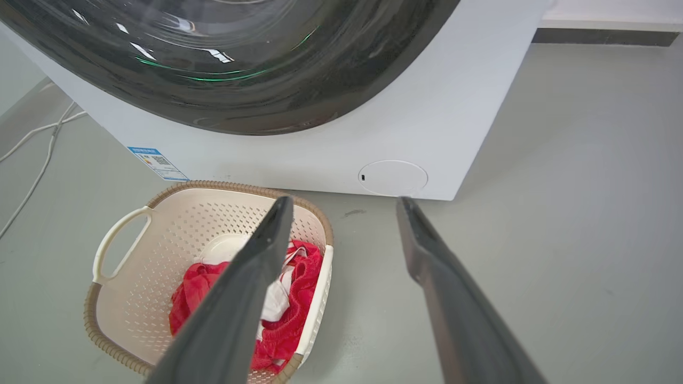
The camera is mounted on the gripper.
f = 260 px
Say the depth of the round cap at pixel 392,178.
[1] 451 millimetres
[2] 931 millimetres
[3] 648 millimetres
[1]
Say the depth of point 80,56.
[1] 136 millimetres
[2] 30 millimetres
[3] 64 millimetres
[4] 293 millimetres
[4]
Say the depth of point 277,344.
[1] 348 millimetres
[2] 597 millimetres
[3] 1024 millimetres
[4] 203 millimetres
[1]
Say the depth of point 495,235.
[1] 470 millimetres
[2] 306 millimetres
[1]
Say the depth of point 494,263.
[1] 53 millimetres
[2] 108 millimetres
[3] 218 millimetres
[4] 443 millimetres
[4]
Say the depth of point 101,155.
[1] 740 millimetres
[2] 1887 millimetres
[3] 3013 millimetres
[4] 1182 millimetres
[1]
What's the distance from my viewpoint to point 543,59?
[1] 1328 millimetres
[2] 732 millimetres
[2]
